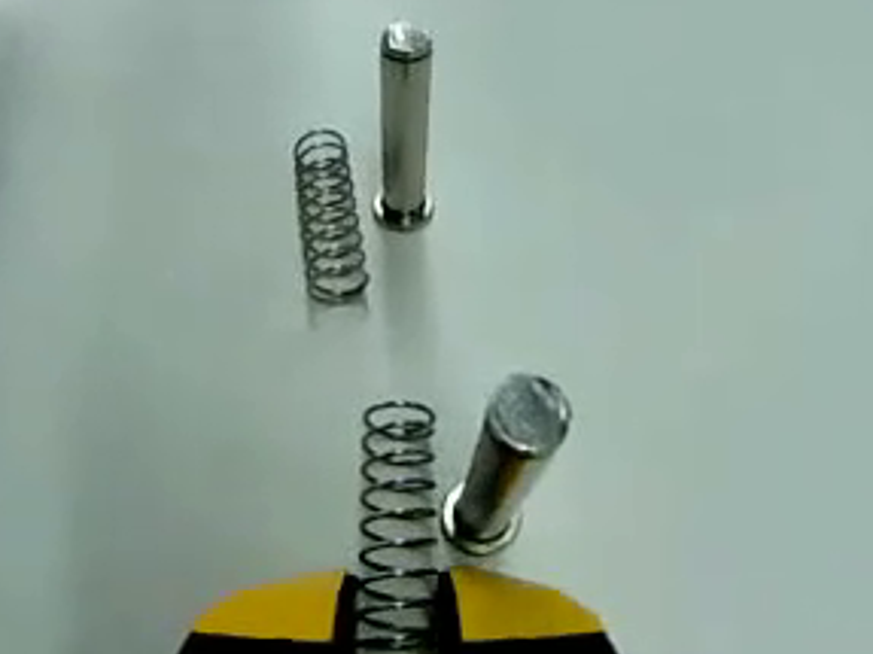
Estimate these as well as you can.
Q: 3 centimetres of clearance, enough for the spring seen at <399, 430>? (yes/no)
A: yes
